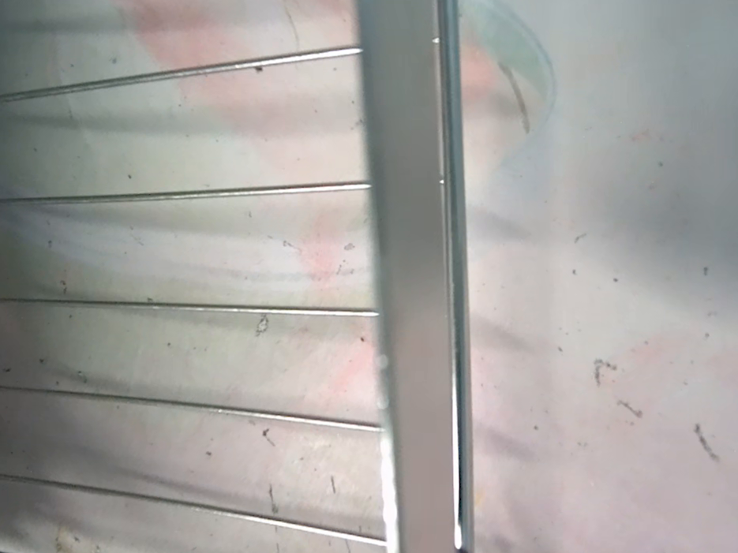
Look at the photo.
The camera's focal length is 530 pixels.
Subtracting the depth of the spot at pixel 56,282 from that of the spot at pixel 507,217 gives -75 mm.
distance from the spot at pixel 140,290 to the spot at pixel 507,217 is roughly 134 mm
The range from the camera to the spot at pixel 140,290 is 202 mm.
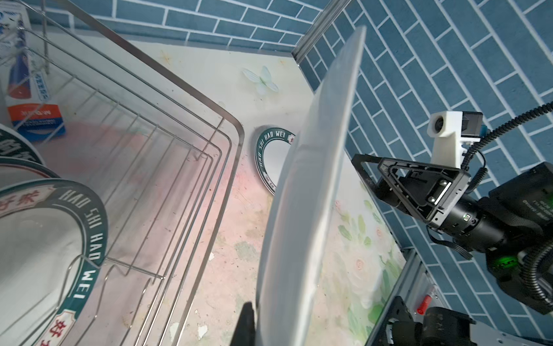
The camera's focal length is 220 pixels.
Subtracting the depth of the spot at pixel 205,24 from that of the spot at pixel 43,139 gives -244 mm.
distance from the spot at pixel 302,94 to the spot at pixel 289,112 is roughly 119 mm
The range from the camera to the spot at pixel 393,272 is 628 mm.
